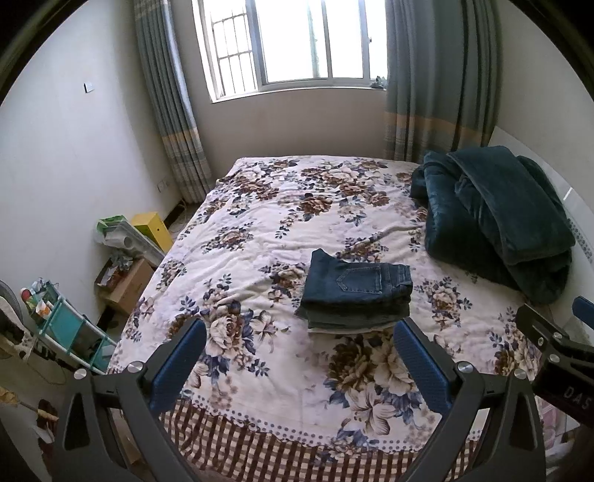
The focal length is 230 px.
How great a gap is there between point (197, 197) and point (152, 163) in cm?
59.2

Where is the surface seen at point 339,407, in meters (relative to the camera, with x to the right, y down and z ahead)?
(0.112, 0.440, 0.478)

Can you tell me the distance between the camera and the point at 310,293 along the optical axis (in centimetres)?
59.3

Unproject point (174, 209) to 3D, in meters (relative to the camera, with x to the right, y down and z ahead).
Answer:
(-1.252, -0.328, 2.072)

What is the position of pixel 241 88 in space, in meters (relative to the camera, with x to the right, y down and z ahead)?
(-0.491, -1.354, 1.649)

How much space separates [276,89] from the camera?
1.534m

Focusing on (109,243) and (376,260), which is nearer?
(376,260)

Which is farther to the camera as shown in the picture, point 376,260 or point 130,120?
point 130,120

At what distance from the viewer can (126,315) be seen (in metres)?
1.225

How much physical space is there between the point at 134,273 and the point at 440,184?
1.889 metres

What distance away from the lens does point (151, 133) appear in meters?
1.589

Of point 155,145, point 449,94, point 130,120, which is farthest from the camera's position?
point 155,145

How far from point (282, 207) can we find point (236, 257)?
0.370 meters

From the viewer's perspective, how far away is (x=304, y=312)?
599mm

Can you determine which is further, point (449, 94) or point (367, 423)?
point (449, 94)

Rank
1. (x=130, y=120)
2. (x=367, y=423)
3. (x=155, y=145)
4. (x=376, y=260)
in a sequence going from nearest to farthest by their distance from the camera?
1. (x=367, y=423)
2. (x=376, y=260)
3. (x=130, y=120)
4. (x=155, y=145)

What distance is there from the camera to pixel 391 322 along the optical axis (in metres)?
0.600

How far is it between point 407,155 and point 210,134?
1648 mm

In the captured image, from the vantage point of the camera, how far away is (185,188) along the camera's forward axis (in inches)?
81.32

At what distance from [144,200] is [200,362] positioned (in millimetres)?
1690

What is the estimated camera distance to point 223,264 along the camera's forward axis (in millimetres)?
892

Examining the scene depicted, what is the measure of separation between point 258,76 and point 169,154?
108.0cm

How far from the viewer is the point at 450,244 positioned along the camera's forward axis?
72.9 cm
